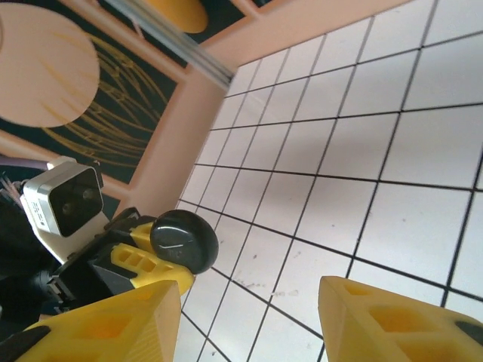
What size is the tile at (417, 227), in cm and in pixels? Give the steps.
Actual size ≈ 9.2 cm
Opposite edges: (370, 214), (457, 238)
Size in the image = √((457 − 370)² + (238 − 214)²) = 90 px
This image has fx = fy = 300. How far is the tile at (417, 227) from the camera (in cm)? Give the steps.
Depth = focal length × actual size / size in the image = 300 × 9.2 / 90 = 30.7 cm
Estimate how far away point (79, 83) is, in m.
0.682
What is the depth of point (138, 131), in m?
0.767
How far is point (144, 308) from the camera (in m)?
0.071
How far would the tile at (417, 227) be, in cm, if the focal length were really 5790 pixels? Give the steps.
Depth = focal length × actual size / size in the image = 5790 × 9.2 / 90 = 591.9 cm
